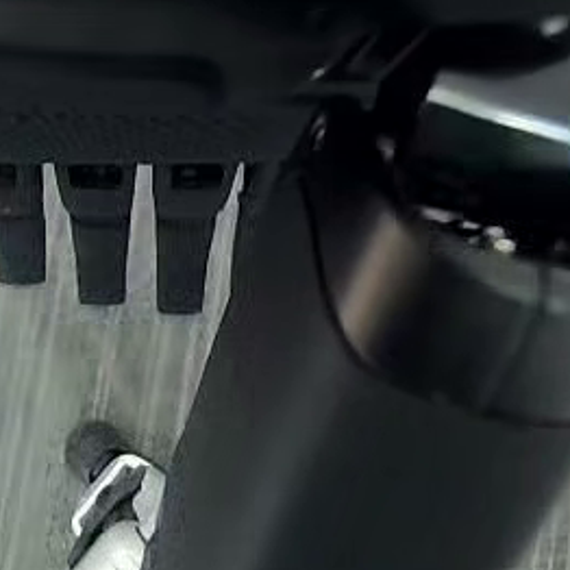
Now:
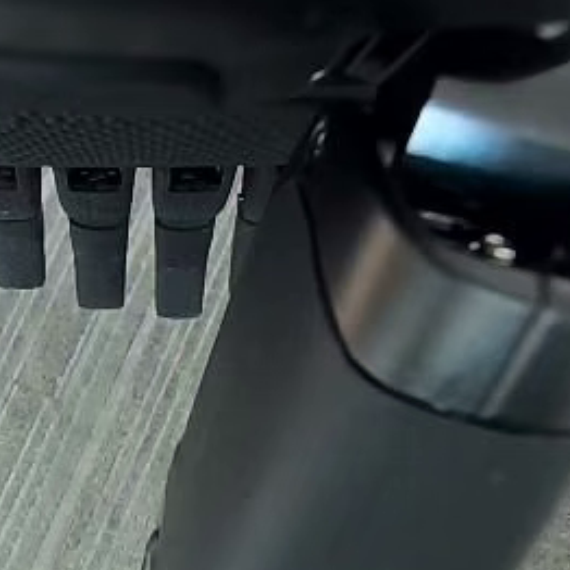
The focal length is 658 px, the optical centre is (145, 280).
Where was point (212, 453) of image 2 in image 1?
on the gripper
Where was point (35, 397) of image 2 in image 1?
out of view
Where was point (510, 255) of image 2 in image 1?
on the gripper
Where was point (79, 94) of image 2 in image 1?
on the gripper
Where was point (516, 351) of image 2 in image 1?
on the gripper
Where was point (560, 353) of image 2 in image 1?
on the gripper
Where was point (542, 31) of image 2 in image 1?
on the gripper
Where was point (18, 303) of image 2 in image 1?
out of view
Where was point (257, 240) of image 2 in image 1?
on the gripper
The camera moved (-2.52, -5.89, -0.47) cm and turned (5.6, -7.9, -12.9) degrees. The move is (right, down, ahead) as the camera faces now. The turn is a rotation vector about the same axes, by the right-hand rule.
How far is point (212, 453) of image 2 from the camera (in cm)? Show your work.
Same point in image 1: it moves with the camera, so can't triangulate
Estimated depth ≈ 7.5 cm
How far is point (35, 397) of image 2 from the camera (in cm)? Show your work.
Same point in image 1: out of view, so can't triangulate
Estimated depth ≈ 61.0 cm
